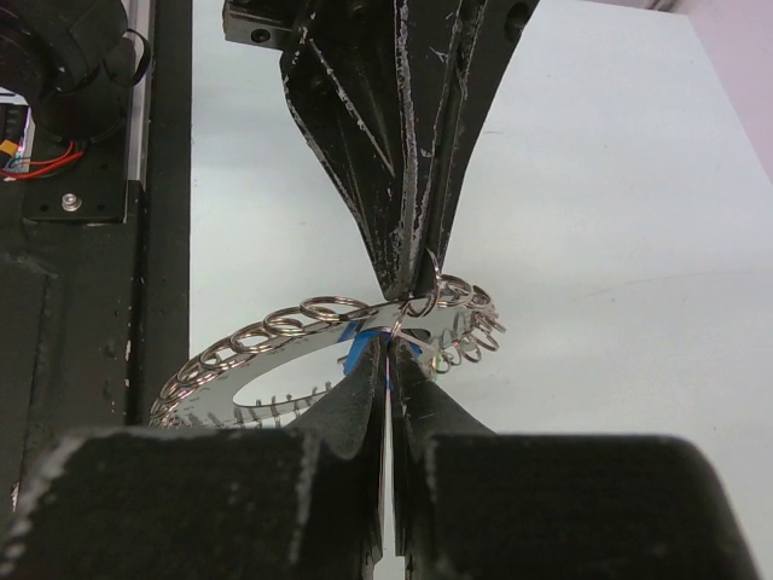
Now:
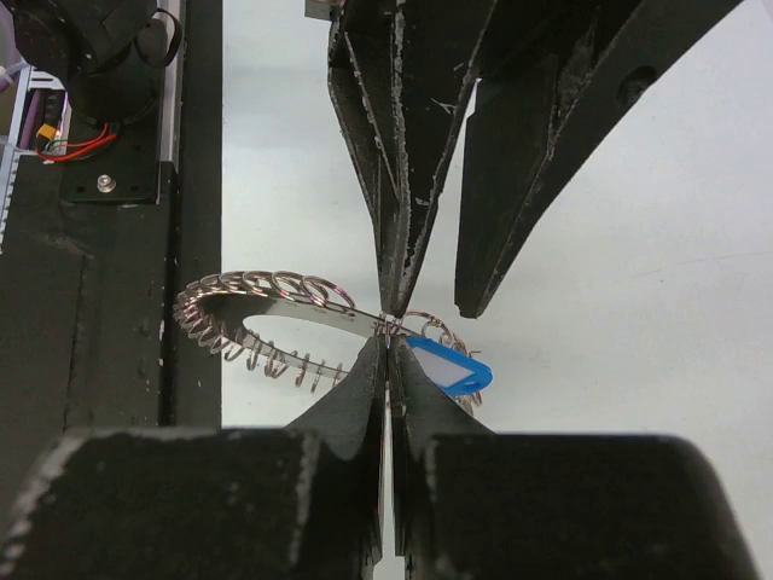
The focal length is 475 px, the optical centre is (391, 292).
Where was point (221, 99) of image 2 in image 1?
[190, 118]
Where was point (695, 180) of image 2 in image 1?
[644, 204]
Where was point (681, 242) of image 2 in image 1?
[632, 262]
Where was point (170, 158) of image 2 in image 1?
[138, 177]
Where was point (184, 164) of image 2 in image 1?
[151, 183]
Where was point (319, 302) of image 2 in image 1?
moved
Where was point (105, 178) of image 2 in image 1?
[70, 196]
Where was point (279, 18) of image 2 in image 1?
hidden
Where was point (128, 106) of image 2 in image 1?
[95, 125]
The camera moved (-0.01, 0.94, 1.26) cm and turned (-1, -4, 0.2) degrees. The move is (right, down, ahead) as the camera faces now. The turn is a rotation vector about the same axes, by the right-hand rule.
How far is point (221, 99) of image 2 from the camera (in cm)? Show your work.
In image 1: (190, 118)
Lens distortion: small
Corrected for the turn = (190, 118) rotated by (1, 4, -0.2) degrees = (226, 114)
Parallax in y = 114 - 99 = 15 px
Pixels from centre = 114 - 292 = -178 px
Depth = (focal length × move down - pixels from centre × move ahead) / parallax = (475 × 0.94 - (-178) × 1.26) / 15 = (446.5 - (-224.28)) / 15 = 670.78 / 15 = 44.7 cm
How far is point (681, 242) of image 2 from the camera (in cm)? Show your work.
In image 1: (632, 262)
Lens distortion: small
Corrected for the turn = (632, 262) rotated by (1, 4, -0.2) degrees = (676, 251)
Parallax in y = 251 - 242 = 9 px, too small to triangulate
Estimated depth ≈ 47.6 cm
